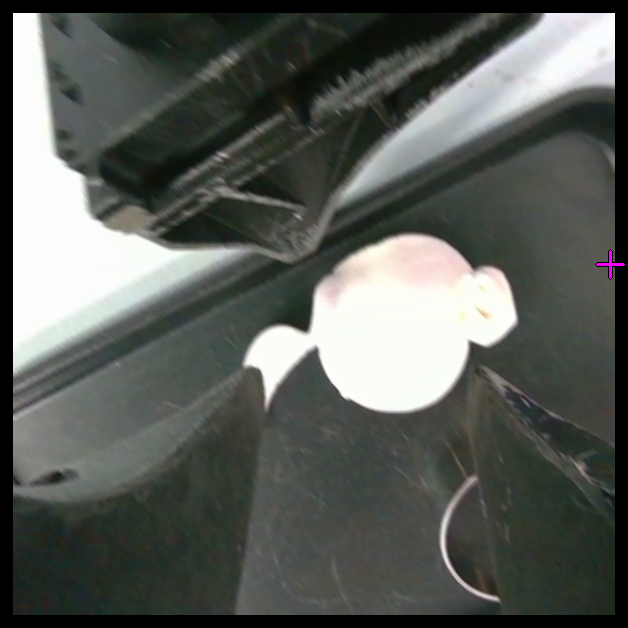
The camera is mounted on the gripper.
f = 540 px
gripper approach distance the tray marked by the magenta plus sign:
9.5 cm
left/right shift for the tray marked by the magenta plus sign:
right 11.3 cm
